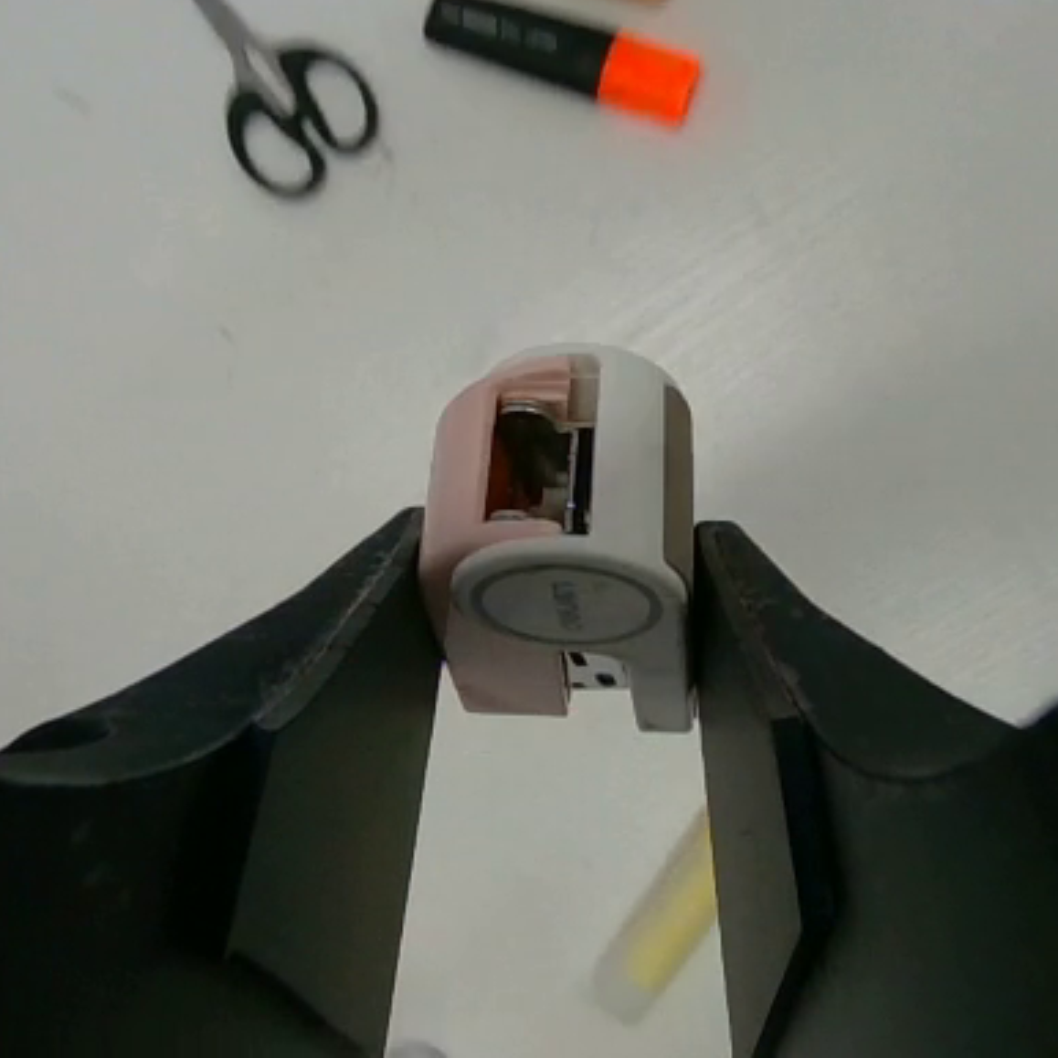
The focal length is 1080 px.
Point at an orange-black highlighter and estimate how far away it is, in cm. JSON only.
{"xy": [618, 69], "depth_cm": 39.2}
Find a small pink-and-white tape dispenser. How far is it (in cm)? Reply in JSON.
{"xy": [557, 535], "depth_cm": 10.9}
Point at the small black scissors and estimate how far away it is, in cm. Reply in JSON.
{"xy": [272, 72], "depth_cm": 41.9}
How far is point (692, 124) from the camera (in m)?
0.403
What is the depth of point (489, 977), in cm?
41.2
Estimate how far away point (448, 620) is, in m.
0.123
